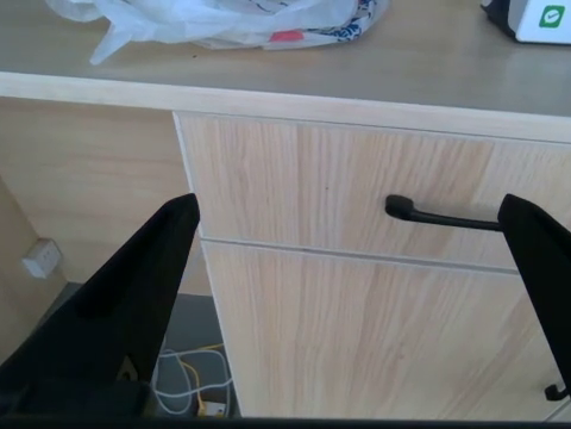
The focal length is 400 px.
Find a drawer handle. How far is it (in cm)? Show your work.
Pixel: (399, 204)
Edges: (386, 203), (481, 229)
Size in pixels = sqrt((481 - 386)^2 + (229 - 203)^2) = 98 px
Actual size ≈ 7.5 cm
Distance = focal length * actual size / size in pixels = 400 * 7.5 / 98 = 30.6 cm
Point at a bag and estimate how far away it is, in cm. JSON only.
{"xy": [221, 24], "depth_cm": 27.0}
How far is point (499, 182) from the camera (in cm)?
29.7
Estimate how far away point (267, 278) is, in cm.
40.0
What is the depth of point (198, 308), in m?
1.212
